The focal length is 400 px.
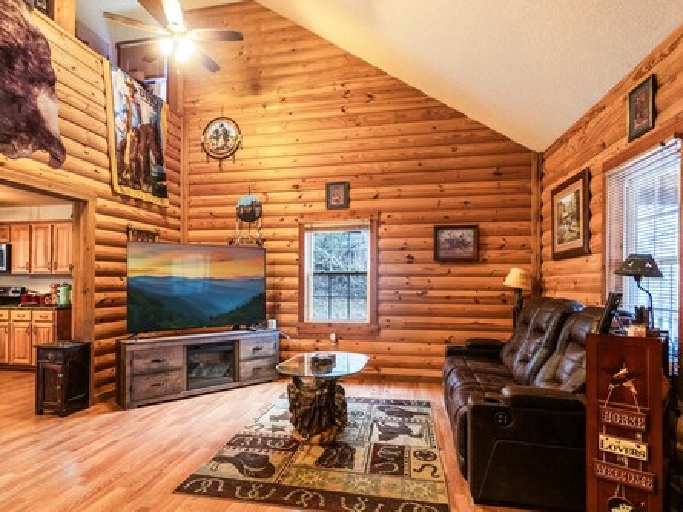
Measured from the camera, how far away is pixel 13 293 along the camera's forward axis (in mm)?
5695

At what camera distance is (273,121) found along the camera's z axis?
5626 mm

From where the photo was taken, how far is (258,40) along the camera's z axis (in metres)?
5.74

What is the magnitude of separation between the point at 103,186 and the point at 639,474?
4979 mm

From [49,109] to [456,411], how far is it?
4347 mm

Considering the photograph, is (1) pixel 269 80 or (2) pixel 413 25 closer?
(2) pixel 413 25

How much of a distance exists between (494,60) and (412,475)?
11.1ft

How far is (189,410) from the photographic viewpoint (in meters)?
3.78

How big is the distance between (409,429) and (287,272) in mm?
2805

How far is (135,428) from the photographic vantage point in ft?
10.7

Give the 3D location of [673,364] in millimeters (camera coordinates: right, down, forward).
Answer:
(1933, 643, 2438)

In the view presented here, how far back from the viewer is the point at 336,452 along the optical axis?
2.87 metres

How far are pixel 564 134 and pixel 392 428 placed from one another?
3.43 m

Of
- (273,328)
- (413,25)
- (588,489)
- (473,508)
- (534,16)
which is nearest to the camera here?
(588,489)

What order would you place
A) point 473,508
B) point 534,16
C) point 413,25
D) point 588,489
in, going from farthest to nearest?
point 413,25, point 534,16, point 473,508, point 588,489

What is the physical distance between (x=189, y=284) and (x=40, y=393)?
1741 mm

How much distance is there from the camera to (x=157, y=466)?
2575 mm

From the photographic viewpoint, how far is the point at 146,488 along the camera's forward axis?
2.30m

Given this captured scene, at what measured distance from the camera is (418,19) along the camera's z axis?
3638mm

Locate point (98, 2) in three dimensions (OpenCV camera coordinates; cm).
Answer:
(-347, -360, 557)

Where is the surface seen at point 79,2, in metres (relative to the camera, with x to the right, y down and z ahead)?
(-3.73, -3.58, 5.51)

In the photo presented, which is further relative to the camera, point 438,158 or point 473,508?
point 438,158
